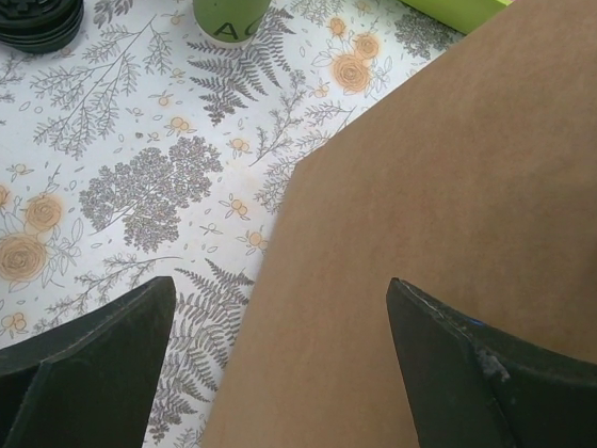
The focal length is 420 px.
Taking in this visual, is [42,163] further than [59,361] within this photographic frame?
Yes

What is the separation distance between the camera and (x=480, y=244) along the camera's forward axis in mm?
130

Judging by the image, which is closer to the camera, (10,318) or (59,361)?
(59,361)

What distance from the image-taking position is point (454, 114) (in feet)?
0.562

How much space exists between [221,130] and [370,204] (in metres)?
0.237

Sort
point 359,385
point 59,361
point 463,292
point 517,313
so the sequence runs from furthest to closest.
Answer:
point 359,385
point 463,292
point 517,313
point 59,361

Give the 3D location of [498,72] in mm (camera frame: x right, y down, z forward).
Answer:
(73, -56, 156)

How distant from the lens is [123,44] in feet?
1.295

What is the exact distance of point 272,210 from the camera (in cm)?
40.3

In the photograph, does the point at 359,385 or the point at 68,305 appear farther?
the point at 68,305

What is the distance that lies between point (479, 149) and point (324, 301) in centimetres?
11.0

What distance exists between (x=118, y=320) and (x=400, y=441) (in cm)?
9.9

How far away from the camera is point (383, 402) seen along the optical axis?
5.97 inches

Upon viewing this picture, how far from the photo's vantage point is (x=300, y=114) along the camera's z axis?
433 millimetres

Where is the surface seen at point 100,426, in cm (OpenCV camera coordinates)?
(-4.4, 4.5, 8.9)

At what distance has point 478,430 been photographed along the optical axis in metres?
0.082

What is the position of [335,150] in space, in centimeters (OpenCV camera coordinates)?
(2.6, -5.2, 30.2)

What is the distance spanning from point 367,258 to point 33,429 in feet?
0.485

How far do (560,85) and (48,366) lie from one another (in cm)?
14.7

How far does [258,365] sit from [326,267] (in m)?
0.097

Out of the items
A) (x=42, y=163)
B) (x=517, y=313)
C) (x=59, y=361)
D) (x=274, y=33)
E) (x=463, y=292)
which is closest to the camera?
(x=59, y=361)

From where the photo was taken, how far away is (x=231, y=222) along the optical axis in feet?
1.278

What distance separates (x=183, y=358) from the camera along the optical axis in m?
0.353
